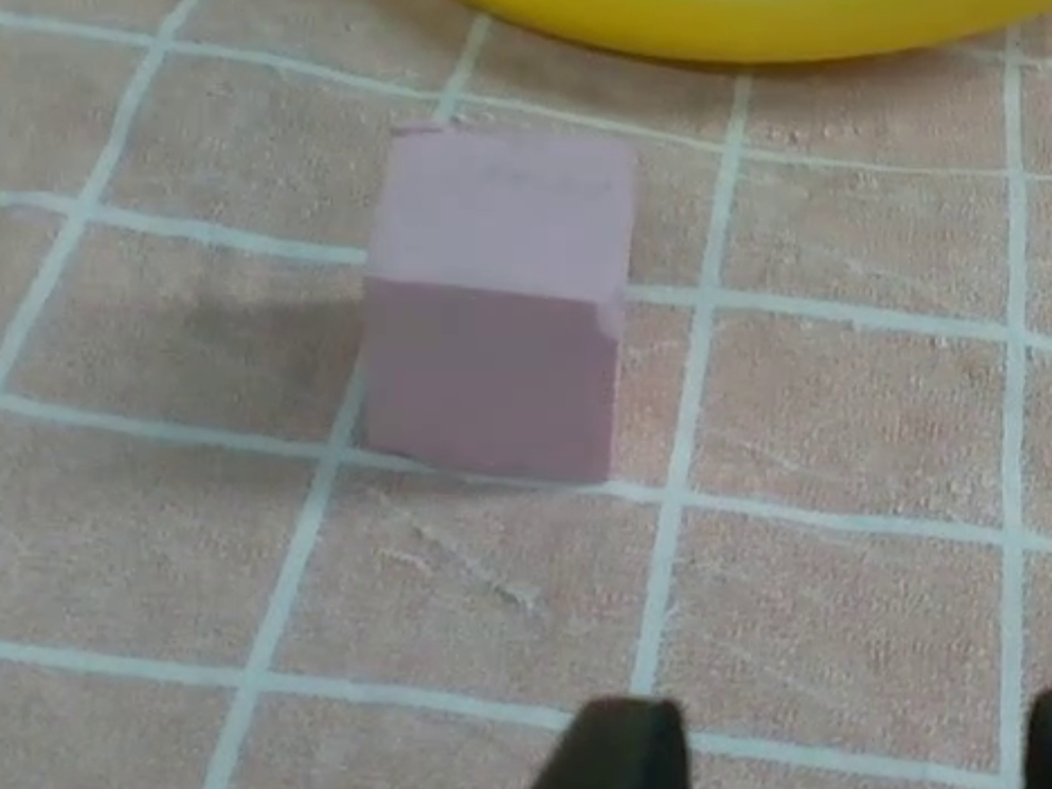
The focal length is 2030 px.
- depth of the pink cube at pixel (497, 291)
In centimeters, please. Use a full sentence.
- The depth of the pink cube at pixel (497, 291) is 26.4 cm.
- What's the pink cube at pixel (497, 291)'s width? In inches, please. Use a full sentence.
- The real-world width of the pink cube at pixel (497, 291) is close to 1.3 in.
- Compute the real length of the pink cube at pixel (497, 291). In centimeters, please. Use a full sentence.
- Judging from the image, the pink cube at pixel (497, 291) is about 4.8 cm long.
